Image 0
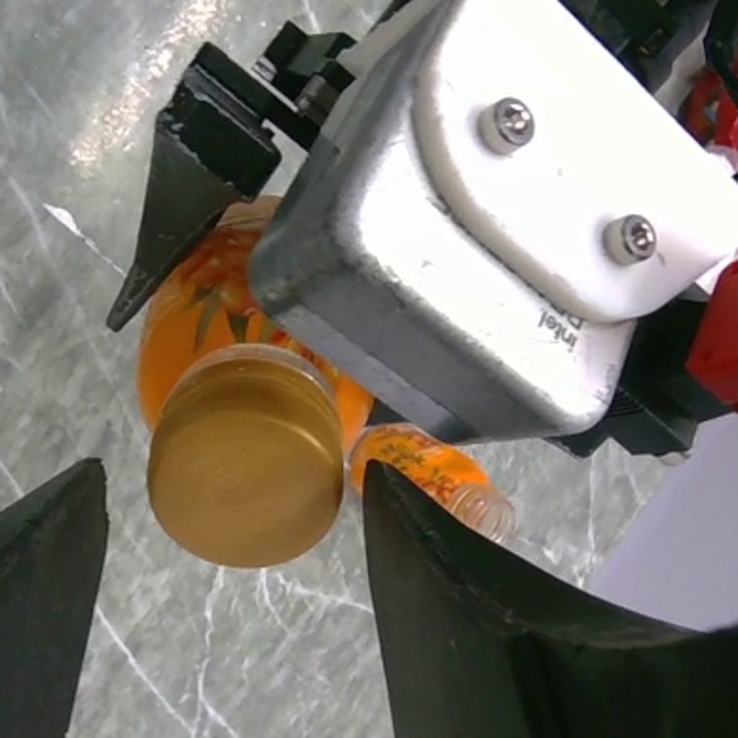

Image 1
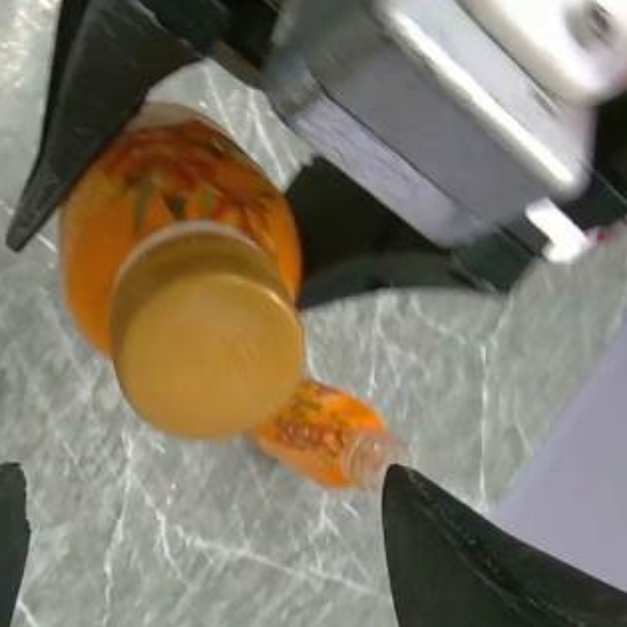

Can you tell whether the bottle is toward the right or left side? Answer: Left.
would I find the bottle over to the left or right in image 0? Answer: Left.
